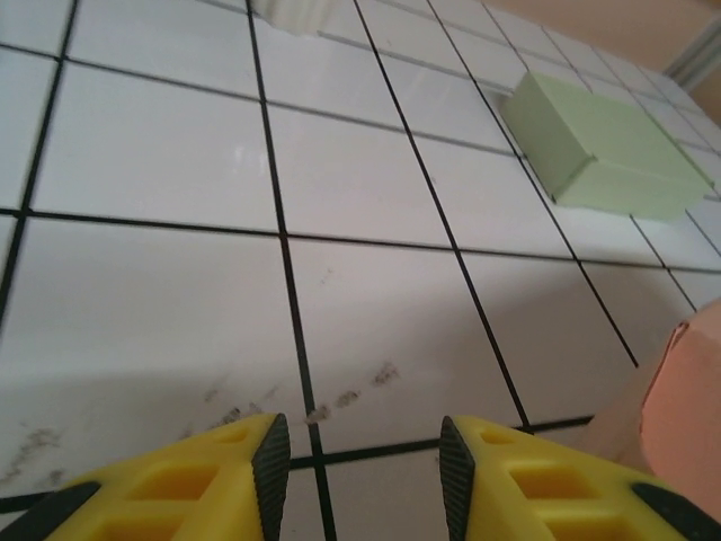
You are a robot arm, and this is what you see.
Input: From the tips of the fingers, how far forward along the approach axis is the green box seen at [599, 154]?
A. 11 cm
B. 36 cm
C. 24 cm
D. 16 cm
Output: C. 24 cm
Input: vertical offset of the green box from the tool axis in the gripper frame? No need to be exact.
Output: up: 1 cm
Input: Right or left: which way to slide the gripper toward the green box?
A. left
B. right
Output: B. right
